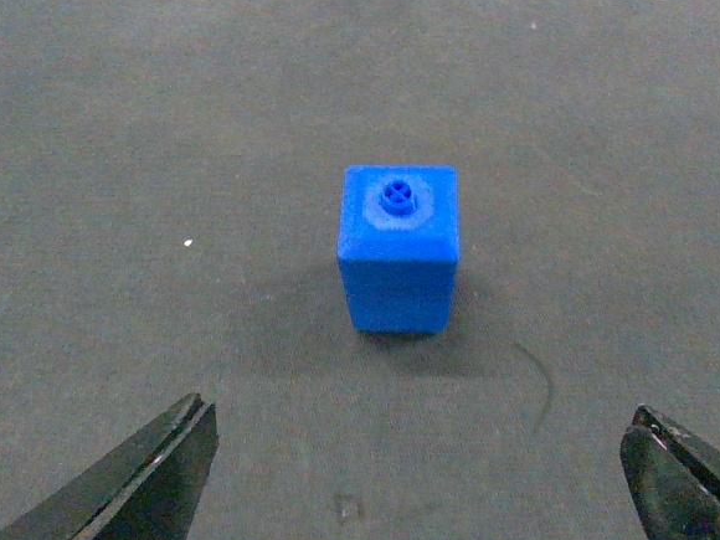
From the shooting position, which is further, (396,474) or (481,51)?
(481,51)

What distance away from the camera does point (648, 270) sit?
0.25 m

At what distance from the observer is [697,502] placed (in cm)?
7.5

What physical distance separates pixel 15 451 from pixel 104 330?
65 mm

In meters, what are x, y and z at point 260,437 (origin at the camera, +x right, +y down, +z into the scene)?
(-0.045, 0.075, 0.223)

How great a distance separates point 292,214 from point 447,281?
12.4 centimetres

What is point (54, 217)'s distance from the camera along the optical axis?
12.02 inches

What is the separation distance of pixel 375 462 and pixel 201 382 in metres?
0.09

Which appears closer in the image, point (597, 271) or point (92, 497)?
point (92, 497)

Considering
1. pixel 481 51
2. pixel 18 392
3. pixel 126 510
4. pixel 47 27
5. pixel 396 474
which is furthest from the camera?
pixel 47 27

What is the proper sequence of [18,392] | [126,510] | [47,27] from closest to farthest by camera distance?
[126,510]
[18,392]
[47,27]

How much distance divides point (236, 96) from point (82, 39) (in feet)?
0.52

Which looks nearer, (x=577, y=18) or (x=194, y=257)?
(x=194, y=257)

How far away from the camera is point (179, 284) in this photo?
0.27 meters

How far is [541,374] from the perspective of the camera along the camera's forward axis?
0.746 feet

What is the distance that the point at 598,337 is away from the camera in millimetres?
235

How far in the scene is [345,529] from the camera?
20.0 cm

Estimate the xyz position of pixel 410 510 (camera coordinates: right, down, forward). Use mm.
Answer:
(21, 100, 202)

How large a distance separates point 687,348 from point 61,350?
0.31m

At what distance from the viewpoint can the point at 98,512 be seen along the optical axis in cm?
6.8

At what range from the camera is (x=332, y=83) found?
0.36 metres

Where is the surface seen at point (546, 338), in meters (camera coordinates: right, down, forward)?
(0.090, 0.033, 0.237)

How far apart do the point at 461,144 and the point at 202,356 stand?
198mm
